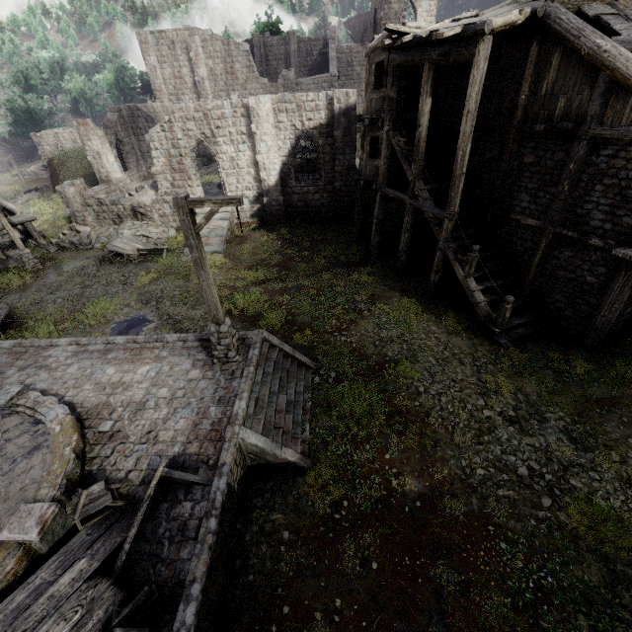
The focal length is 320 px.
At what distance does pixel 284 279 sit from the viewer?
57.7 ft

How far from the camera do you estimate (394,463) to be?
27.1 feet

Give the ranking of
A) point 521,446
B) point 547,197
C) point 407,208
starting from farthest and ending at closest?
point 407,208 → point 547,197 → point 521,446

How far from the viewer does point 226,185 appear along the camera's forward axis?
21.6m

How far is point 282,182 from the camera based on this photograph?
70.4ft

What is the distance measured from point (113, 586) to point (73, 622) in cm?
58

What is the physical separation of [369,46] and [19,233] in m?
27.2

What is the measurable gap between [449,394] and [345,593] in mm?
6024

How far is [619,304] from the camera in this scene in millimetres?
9758

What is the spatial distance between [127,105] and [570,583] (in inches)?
1507

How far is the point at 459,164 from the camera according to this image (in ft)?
36.6

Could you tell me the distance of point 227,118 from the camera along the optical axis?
1936 cm

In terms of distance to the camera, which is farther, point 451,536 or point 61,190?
point 61,190

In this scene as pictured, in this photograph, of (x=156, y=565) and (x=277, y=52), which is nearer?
(x=156, y=565)

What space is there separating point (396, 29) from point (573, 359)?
12.9m

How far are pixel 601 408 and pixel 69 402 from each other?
48.8 feet

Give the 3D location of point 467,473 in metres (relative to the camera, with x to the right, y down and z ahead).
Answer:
(3.80, 3.95, 7.92)

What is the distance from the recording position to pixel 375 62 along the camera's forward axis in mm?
13883

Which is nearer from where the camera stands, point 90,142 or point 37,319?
point 37,319

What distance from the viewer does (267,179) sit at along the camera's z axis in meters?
21.0

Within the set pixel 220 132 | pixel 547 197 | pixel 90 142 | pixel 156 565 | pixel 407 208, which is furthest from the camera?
pixel 90 142

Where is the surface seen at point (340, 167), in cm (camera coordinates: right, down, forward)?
(156, -961, 2044)

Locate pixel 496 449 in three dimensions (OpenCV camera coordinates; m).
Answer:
(4.80, 3.56, 8.41)
